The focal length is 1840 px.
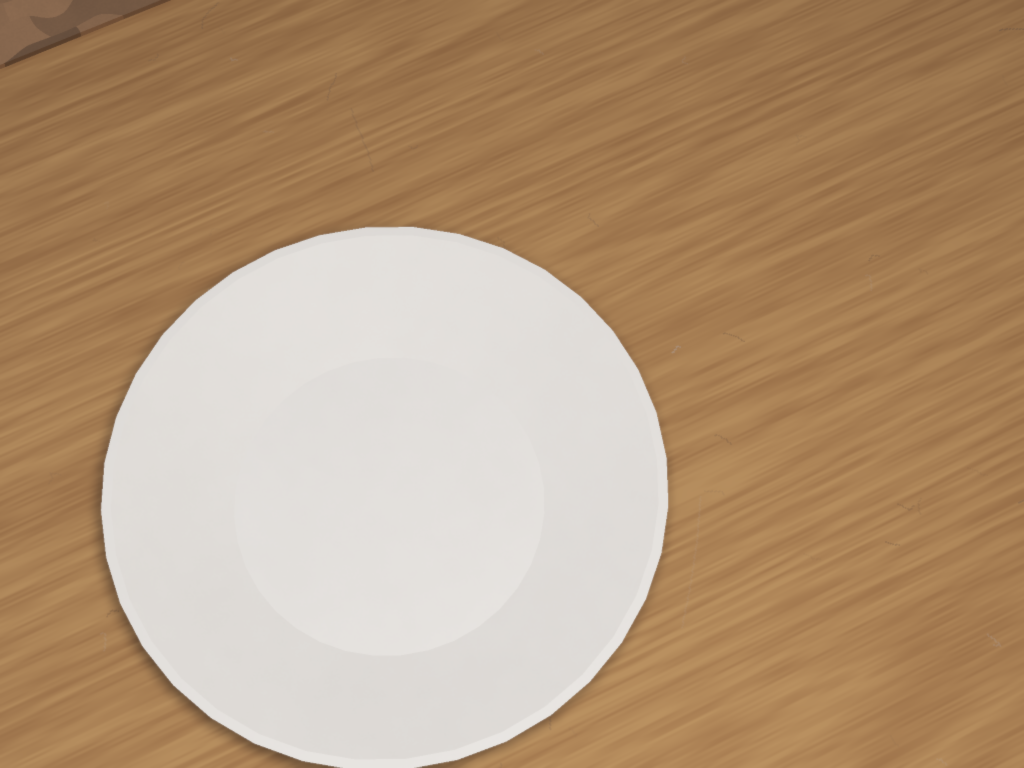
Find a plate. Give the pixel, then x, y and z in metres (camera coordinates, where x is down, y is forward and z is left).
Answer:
[384,498], at (0.037, 0.593, 0.041)

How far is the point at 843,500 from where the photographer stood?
0.59 meters

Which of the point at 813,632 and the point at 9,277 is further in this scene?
the point at 9,277

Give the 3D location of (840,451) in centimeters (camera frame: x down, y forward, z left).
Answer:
(2.2, 60.1, -10.7)

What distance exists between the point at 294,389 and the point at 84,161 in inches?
4.55

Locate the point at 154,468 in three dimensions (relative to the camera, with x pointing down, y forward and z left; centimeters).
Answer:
(2.7, 58.3, 11.3)

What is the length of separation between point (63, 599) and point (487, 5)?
0.26 meters

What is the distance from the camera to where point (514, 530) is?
589mm

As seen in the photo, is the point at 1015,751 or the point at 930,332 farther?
the point at 930,332

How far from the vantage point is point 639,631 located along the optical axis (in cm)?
58.1

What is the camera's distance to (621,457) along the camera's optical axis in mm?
582

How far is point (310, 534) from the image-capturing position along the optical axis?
0.59 meters

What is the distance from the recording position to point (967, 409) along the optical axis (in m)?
0.61

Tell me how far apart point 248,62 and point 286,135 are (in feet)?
0.11

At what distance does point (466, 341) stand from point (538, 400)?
0.103 ft

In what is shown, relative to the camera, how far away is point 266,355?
60.3 centimetres

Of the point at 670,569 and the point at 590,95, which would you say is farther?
the point at 590,95

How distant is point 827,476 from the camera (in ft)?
1.96
